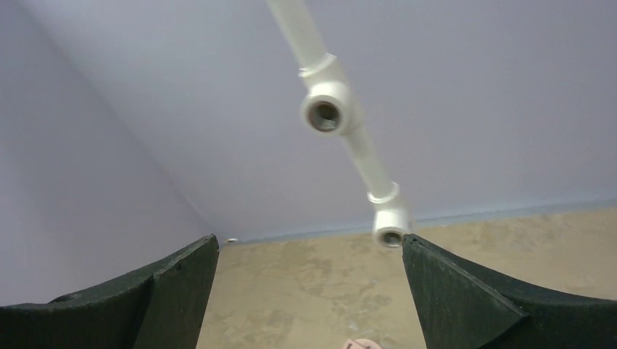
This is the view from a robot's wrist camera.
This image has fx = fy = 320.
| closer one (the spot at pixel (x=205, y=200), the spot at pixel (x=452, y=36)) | the spot at pixel (x=452, y=36) |
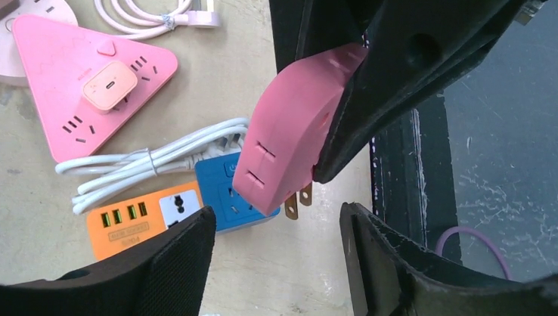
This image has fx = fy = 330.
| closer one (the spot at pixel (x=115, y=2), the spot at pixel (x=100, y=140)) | the spot at pixel (x=100, y=140) |
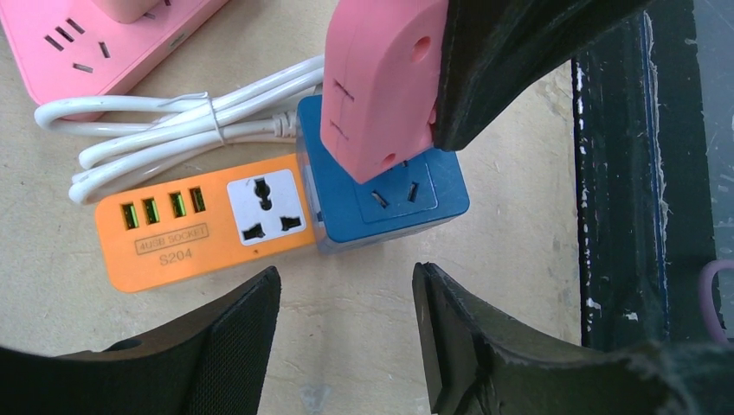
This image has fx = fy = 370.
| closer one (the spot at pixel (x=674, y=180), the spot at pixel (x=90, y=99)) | the spot at pixel (x=90, y=99) |
